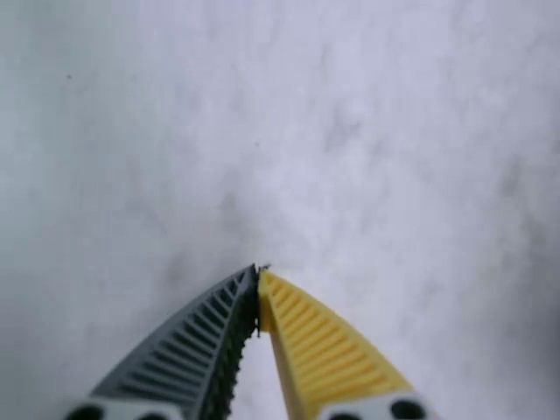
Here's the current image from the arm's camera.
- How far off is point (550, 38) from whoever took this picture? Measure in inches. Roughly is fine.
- I'd estimate 5in.
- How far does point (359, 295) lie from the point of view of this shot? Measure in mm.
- 130mm or so.
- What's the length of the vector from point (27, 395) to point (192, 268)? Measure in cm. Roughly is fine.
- Around 8cm, point to point.
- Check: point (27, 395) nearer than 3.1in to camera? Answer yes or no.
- No
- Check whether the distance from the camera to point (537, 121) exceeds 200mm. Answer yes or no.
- No
